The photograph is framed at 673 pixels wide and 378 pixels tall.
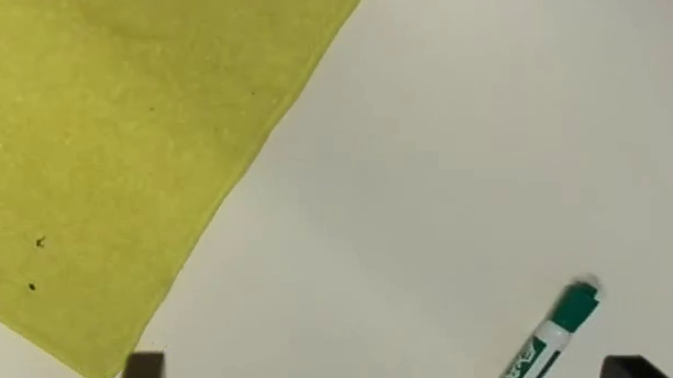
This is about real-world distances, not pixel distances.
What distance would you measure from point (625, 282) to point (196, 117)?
261 mm

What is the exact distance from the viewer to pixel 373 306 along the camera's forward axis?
0.474 meters

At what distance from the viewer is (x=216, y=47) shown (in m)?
0.446

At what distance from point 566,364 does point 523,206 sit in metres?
0.099

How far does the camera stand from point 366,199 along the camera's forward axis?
18.31 inches

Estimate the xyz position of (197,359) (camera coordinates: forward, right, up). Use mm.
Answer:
(469, -83, -102)

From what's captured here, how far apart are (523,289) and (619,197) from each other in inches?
2.84

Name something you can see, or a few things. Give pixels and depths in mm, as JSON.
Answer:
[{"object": "marker", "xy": [525, 369], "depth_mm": 475}, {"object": "yellow-green towel", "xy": [19, 89], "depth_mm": 438}, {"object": "white bench", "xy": [339, 288], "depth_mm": 471}]

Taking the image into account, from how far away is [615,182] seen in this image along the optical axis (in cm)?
47.5

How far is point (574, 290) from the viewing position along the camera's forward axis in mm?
477

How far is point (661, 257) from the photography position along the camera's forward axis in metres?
0.482

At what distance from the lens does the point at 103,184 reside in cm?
44.9

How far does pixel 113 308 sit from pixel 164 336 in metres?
0.035

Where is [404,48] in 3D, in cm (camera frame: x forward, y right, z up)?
(45.6, 3.5, 7.5)

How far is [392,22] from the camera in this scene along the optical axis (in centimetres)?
45.4
